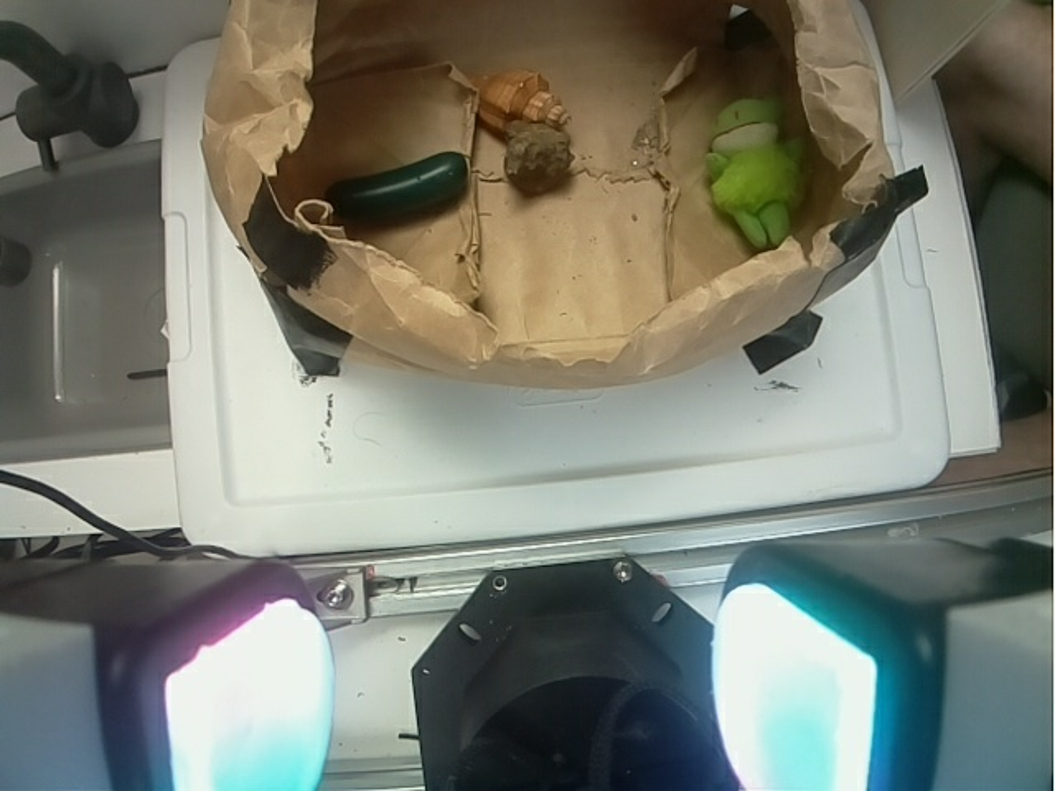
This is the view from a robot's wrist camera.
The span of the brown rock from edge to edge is 3.4 centimetres.
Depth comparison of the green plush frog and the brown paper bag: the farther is the green plush frog.
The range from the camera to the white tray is 28.3 centimetres.
